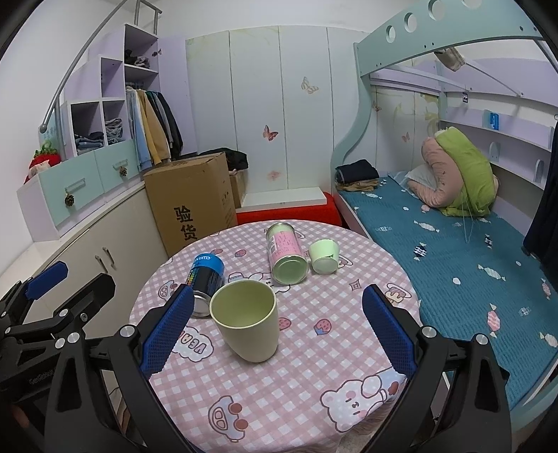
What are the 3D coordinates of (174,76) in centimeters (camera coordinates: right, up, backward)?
(-84.6, 121.9, -129.7)

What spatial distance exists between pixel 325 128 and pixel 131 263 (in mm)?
1681

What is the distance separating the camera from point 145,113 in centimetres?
108.9

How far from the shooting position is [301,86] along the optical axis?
1.467 metres

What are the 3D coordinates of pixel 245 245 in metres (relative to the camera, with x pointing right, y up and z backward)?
(-0.086, -0.047, -0.549)

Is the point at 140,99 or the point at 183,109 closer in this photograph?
the point at 140,99

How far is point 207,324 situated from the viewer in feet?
1.080

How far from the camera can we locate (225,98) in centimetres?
149.6

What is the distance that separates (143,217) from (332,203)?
4.390 feet

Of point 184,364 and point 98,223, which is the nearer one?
point 184,364

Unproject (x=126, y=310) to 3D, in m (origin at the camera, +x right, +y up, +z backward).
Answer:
(-0.767, -0.427, -0.838)

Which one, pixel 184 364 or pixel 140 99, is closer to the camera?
pixel 184 364

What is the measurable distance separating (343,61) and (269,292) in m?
1.879

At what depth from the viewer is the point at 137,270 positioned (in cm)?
99.3

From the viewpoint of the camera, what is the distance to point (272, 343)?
252 millimetres

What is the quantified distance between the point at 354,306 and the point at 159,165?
4.724 ft

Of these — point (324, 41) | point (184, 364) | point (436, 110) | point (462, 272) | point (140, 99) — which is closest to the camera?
point (184, 364)

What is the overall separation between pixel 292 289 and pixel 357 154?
5.426 ft

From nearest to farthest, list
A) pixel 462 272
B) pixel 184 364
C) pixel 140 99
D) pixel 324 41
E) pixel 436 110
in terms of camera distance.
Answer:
pixel 184 364 < pixel 462 272 < pixel 140 99 < pixel 324 41 < pixel 436 110

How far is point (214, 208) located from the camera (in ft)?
3.826

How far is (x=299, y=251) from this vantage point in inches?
15.70

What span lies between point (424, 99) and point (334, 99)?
0.922 metres

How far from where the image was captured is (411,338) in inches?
2.45
